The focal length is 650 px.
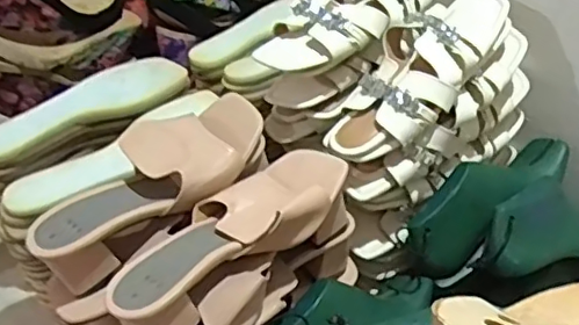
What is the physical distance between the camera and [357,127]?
0.661 metres

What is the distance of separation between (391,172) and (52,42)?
0.514 metres

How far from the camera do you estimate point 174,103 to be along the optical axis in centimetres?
76.2

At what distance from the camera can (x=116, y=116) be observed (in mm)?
748

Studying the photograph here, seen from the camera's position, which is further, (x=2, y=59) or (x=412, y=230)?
(x=2, y=59)

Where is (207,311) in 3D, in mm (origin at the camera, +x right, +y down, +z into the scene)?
(-67, 122, 530)

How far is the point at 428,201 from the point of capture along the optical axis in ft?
2.260

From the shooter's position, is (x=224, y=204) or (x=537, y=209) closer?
(x=224, y=204)

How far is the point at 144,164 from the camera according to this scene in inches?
22.88

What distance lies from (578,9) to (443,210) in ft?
0.827

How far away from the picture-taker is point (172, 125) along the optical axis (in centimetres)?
61.9

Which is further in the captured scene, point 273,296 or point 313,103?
point 313,103

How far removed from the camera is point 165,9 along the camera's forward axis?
93.9cm

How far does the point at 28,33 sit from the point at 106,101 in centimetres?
19.3

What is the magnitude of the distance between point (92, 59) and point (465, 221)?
21.74 inches

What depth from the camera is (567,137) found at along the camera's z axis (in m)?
0.888

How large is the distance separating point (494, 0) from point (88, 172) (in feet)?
1.513

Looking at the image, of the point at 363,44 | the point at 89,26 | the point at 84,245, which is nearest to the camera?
the point at 84,245

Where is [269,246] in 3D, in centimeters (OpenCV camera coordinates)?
(-1.6, 7.0, 53.3)

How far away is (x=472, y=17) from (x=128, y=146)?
36.9 cm

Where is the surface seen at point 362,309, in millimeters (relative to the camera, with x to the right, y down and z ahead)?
(73, 147, 638)

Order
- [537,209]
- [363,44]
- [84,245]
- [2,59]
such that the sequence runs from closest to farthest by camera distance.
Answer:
[84,245] → [537,209] → [363,44] → [2,59]

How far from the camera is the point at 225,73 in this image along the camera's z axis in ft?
2.705
